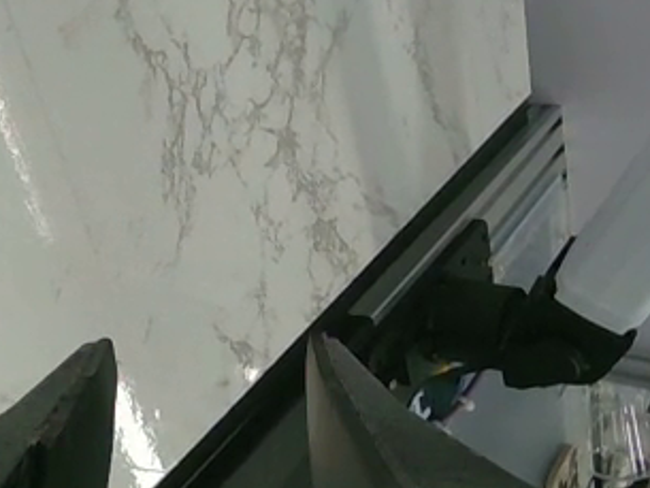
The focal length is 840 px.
Q: Work out how far the surface at (442, 229) is from the camera's viewpoint. Tell me briefly.
A: The camera is separated from the surface at (442, 229) by 0.662 metres.
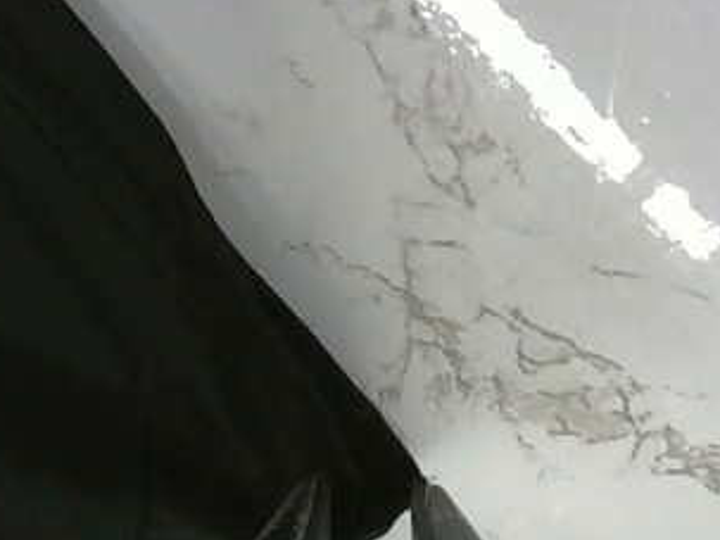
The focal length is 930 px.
Q: Work out how far the surface at (53, 336) is from the camera's viewpoint. Tell me briefly.
A: The camera is separated from the surface at (53, 336) by 0.143 metres.
